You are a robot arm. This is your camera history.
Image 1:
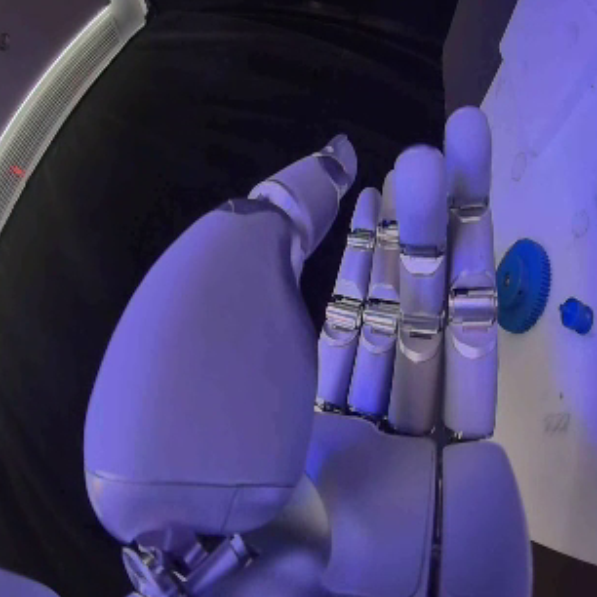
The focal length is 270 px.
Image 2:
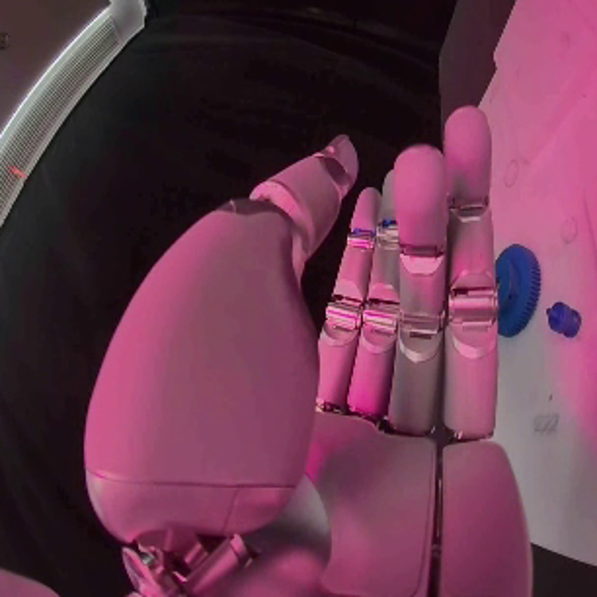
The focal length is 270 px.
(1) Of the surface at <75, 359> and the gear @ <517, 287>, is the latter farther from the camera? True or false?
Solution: false
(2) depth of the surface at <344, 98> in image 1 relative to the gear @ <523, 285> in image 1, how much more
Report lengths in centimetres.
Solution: about 63.9 cm
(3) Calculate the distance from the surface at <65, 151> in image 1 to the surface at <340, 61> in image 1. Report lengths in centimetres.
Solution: about 125.4 cm
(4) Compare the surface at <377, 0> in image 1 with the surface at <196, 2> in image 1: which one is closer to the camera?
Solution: the surface at <377, 0> in image 1
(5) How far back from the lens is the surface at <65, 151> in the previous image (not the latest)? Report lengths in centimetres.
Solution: about 82.2 cm
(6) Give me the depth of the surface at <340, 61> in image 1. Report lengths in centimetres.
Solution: about 83.3 cm
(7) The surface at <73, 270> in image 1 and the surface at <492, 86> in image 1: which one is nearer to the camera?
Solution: the surface at <492, 86> in image 1
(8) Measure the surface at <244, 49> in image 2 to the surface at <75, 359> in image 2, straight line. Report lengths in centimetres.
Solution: about 114.7 cm
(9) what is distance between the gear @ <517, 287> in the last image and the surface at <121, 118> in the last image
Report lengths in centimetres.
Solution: about 128.0 cm
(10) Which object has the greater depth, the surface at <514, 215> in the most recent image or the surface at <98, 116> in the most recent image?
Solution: the surface at <98, 116> in the most recent image
